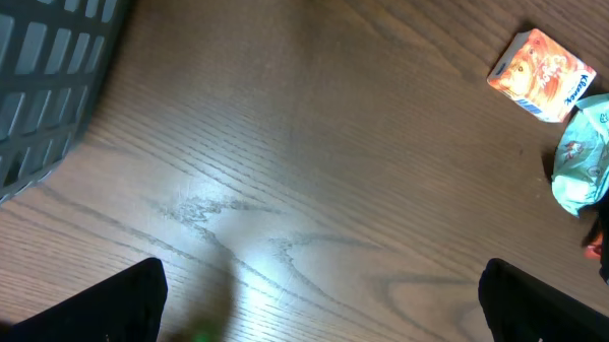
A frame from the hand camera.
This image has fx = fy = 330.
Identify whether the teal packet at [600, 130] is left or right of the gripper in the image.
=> right
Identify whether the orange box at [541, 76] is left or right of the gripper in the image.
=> right
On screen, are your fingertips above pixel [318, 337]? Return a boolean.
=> true
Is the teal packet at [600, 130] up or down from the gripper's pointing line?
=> down
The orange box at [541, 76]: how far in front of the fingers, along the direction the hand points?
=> 8.4in
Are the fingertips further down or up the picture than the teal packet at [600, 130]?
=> down
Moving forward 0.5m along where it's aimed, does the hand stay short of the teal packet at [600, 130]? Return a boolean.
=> false
